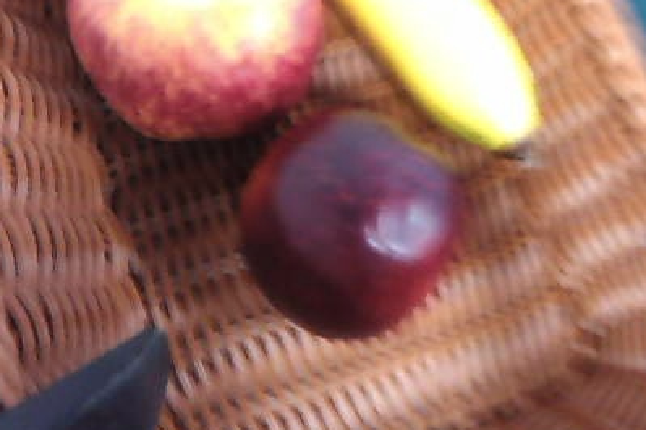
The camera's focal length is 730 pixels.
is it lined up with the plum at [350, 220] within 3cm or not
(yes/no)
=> Yes
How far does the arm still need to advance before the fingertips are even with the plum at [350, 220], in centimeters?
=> ~6.3cm
